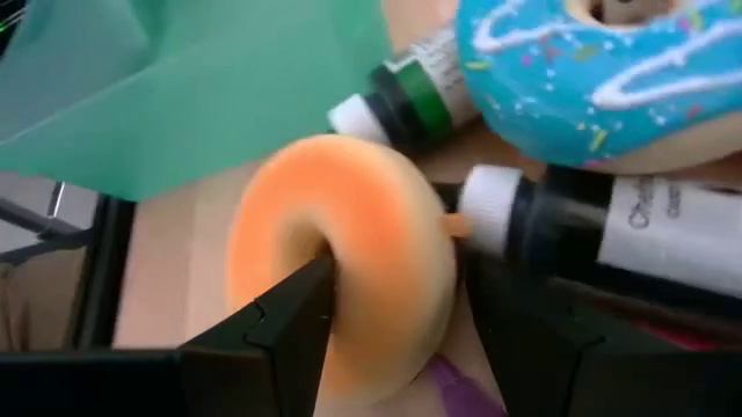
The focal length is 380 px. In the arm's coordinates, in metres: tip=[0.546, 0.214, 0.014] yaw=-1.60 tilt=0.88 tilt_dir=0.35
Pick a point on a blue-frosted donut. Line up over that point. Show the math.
Blue-frosted donut: pixel (588, 88)
Where the gripper would land: (405, 270)
Offset right in the picture ≈ 0.051 m
Offset up in the picture ≈ 0.027 m
Picture right, in the arm's axes = (cos(yaw), sin(yaw)) = (cos(-1.60), sin(-1.60)) = (-0.029, -1.000)
Picture up, in the arm's axes = (-sin(yaw), cos(yaw)) = (1.000, -0.029)
Move = offset right · picture right + offset up · picture up = 0.051 · (-0.029, -1.000) + 0.027 · (1.000, -0.029) = (0.026, -0.052) m
Goal = tip + move = (0.546, 0.214) + (0.026, -0.052) = (0.572, 0.162) m
Distance to move = √(0.026² + (-0.052)²) = 0.058 m
Lined up to begin with (within 0.02 m)? 0.058 ≥ 0.02, so no
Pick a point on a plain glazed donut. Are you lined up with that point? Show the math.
Plain glazed donut: pixel (339, 192)
Where the gripper would land: (405, 270)
Offset right in the picture ≈ -0.009 m
Offset up in the picture ≈ 0.015 m
Picture right, in the arm's axes = (cos(yaw), sin(yaw)) = (cos(-1.60), sin(-1.60)) = (-0.029, -1.000)
Picture up, in the arm's axes = (-sin(yaw), cos(yaw)) = (1.000, -0.029)
Move = offset right · picture right + offset up · picture up = -0.009 · (-0.029, -1.000) + 0.015 · (1.000, -0.029) = (0.015, 0.009) m
Goal = tip + move = (0.546, 0.214) + (0.015, 0.009) = (0.561, 0.223) m
Distance to move = √(0.015² + 0.009²) = 0.017 m
Lined up (within 0.02 m)? 0.017 < 0.02, so yes
